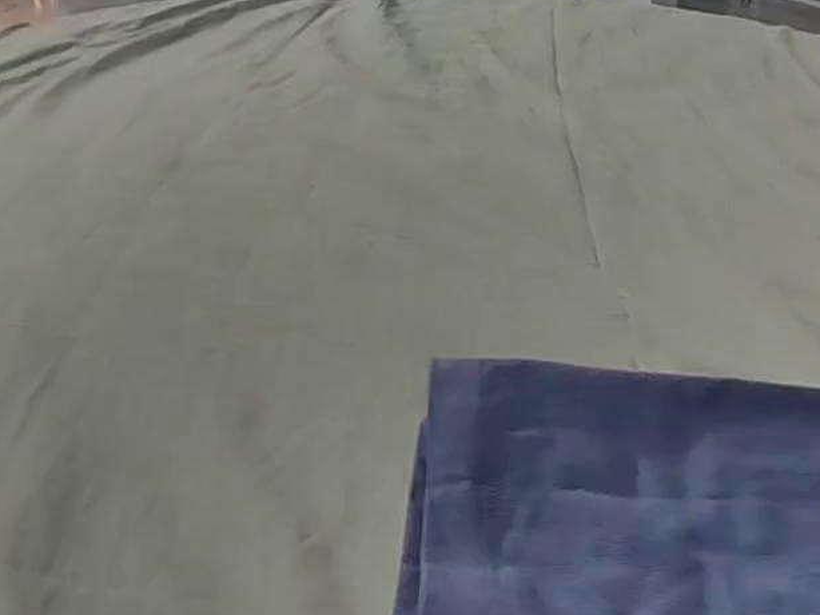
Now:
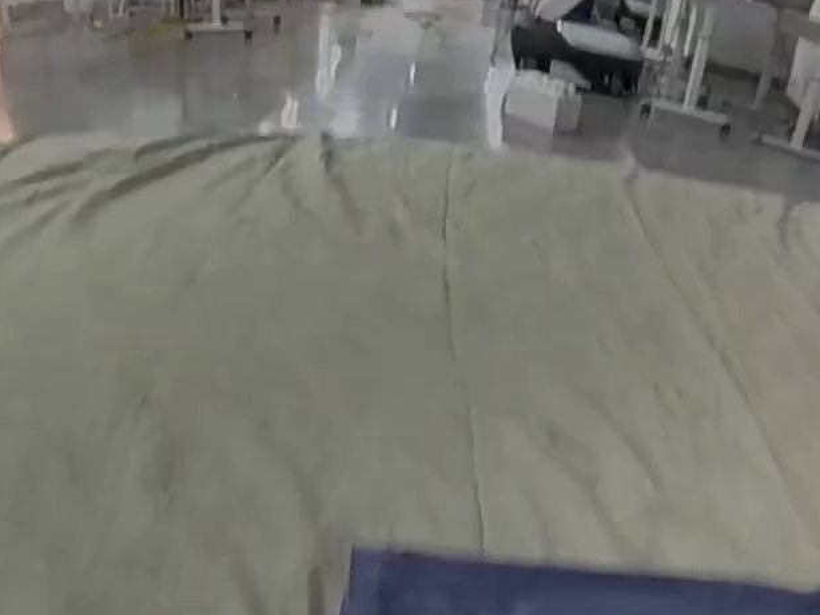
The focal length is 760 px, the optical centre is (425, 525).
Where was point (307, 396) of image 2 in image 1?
[336, 346]
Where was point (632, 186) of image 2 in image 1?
[792, 46]
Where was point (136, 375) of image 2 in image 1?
[55, 321]
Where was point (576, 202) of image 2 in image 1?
[728, 58]
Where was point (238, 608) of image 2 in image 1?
out of view
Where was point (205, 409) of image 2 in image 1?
[150, 380]
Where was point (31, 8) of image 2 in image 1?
out of view
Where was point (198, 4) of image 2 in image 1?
out of view
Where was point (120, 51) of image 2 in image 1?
out of view
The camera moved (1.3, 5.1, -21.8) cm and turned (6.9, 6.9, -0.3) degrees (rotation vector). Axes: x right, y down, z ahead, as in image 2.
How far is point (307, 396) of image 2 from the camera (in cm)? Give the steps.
Same point in image 1: (336, 346)
Lens distortion: small
With the camera's turn undone = (336, 346) rotated by (-6.9, -6.9, 0.3) degrees = (245, 437)
Disparity in x = 245 - 307 = -62 px
Pixels from centre = 245 - 425 = -180 px
Depth = (focal length · move right - pixels from centre · move ahead) / disparity = (760 · 1.3 - (-180) · (-21.8)) / (-62) = (988 - 3924) / (-62) = -2936 / (-62) = 47.4 cm
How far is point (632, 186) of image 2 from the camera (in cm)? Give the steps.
Same point in image 1: (792, 46)
Lens distortion: too large to triangulate
Depth ≈ 88.6 cm
